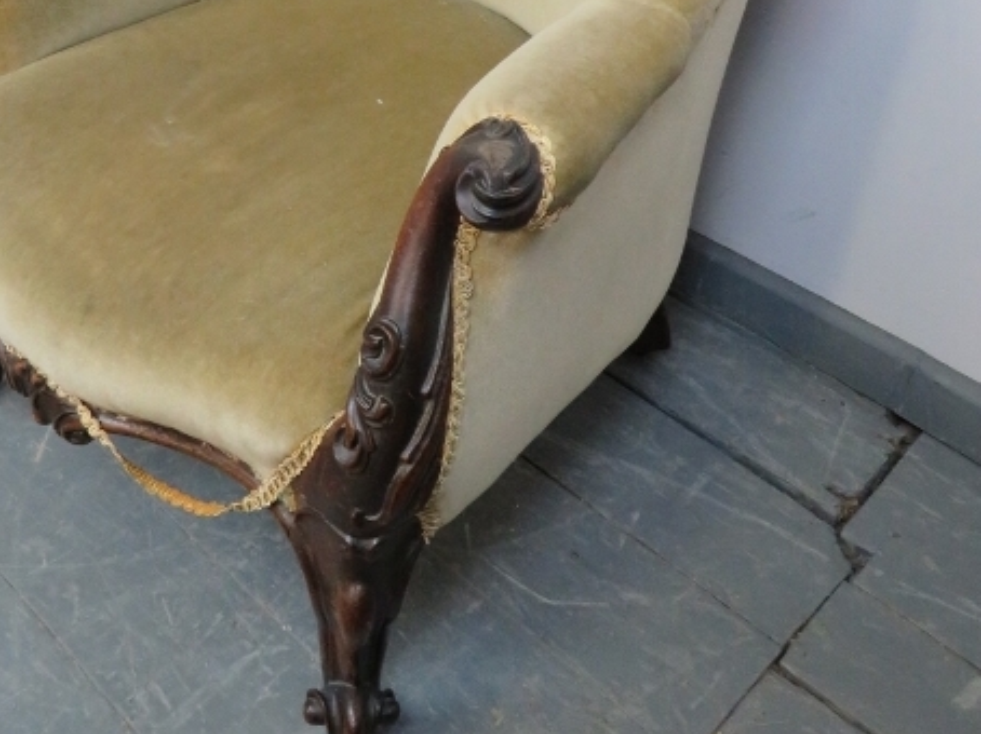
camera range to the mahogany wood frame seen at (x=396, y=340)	1.30 m
